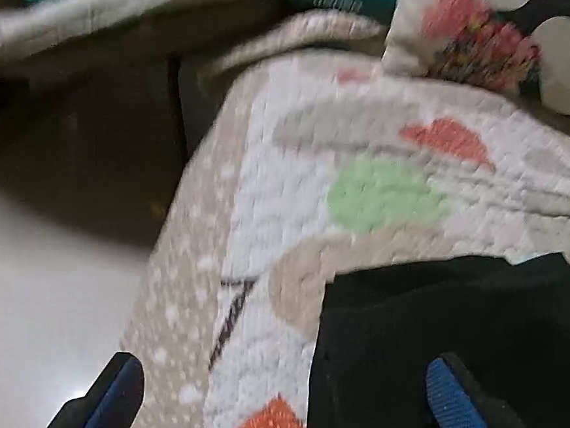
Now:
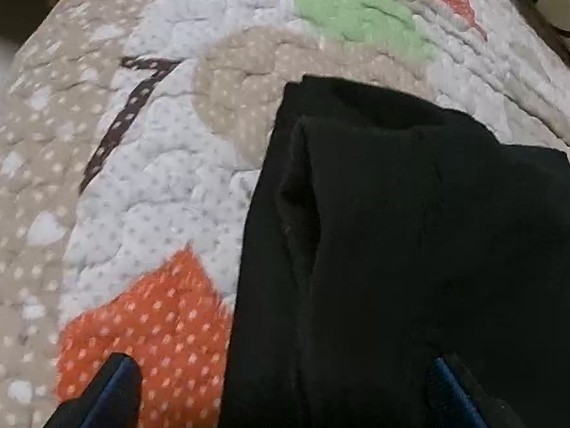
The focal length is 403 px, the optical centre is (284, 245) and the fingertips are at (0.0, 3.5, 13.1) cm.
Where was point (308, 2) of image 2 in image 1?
[339, 206]
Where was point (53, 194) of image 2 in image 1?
[192, 373]
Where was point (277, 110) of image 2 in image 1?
[322, 302]
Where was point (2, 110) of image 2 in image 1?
[145, 319]
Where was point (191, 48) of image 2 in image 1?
[264, 267]
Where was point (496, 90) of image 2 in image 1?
[515, 211]
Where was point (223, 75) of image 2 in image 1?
[288, 283]
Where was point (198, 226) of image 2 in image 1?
[284, 383]
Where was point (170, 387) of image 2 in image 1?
out of view
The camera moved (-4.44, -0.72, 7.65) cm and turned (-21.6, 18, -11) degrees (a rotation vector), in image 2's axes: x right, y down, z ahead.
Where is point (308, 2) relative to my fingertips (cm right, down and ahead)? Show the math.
Match in image 1: (339, 206)
Lens distortion: significant, but it mostly cancels in the depth
With the camera's turn undone = (339, 206) rotated by (21.6, -18, 11) degrees = (233, 38)
Parallax in x = 233 - 308 = -75 px
Pixels from centre = 233 - 284 = -51 px
Depth = (focal length × move right - pixels from centre × move ahead) / parallax = (403 × (-4.44) - (-51) × 7.65) / (-75) = (-1789.32 - (-390.15)) / (-75) = -1399.17 / (-75) = 18.7 cm
Right of the camera ≈ 1.3 cm
Down from the camera ≈ -13.0 cm
From the fingertips = (right, down, depth) - fingertips = (1.3, -13.0, 18.7) - (0.0, 3.5, 13.1) = (1.3, -16.5, 5.6) cm
If I closed now, would that point be between the fingertips? no
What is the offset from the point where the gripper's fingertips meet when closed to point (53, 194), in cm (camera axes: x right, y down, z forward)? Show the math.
Match in image 1: (192, 373)
Lens distortion: too large to triangulate
Depth by eye ≈ 12.3 cm
Right of the camera ≈ -8.0 cm
Down from the camera ≈ -1.8 cm
From the fingertips = (right, down, depth) - fingertips = (-8.0, -1.8, 12.3) - (0.0, 3.5, 13.1) = (-8.0, -5.3, -0.8) cm
If I closed now, would that point be between the fingertips? no
